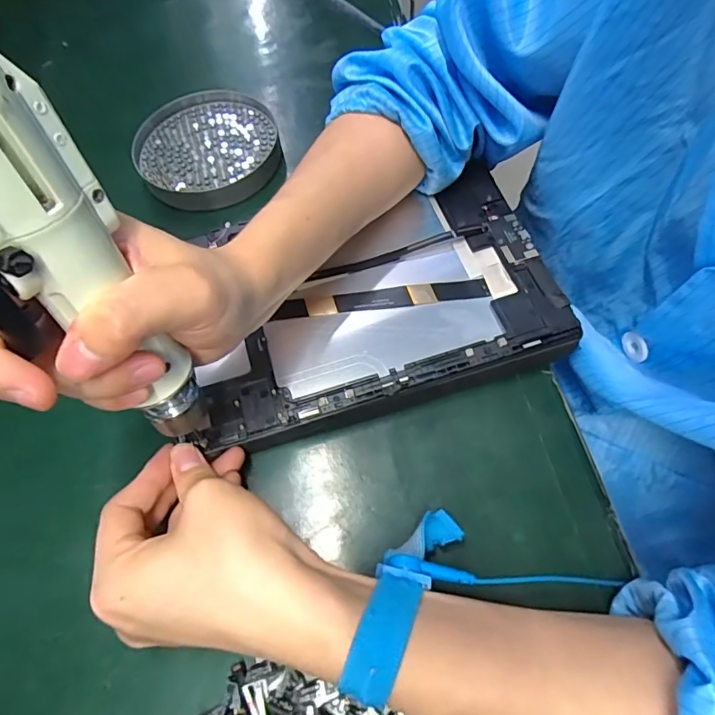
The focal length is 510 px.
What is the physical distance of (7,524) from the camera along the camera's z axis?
297 millimetres

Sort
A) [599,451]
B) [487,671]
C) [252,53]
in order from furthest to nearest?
[252,53] → [599,451] → [487,671]

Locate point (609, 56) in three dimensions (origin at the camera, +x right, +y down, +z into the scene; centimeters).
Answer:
(12.5, -15.0, 24.1)

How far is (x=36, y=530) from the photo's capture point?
0.295 meters

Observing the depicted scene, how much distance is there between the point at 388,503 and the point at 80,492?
0.175m

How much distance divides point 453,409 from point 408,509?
66 mm

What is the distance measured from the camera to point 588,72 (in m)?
0.251

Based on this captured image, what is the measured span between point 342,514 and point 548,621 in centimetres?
11.1

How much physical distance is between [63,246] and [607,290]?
33.3 cm

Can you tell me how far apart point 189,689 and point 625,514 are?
322 millimetres

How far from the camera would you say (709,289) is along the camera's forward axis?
223 millimetres

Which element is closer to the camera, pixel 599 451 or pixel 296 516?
pixel 296 516

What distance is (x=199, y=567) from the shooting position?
0.217 meters

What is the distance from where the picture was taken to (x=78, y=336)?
7.08 inches

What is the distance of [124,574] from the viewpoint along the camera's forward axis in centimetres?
22.4

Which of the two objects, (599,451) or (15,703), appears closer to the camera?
(15,703)

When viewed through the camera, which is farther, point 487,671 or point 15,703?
point 15,703

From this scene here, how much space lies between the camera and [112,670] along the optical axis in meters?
0.268

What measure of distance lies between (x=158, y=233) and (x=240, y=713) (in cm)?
21.9

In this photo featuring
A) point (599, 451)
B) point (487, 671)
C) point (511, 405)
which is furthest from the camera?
point (599, 451)

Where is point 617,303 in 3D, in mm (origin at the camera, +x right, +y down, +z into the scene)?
(178, -38, 350)

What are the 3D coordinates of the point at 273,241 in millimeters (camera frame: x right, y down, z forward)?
(-43, -60, 255)

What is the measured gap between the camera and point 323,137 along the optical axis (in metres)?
0.309
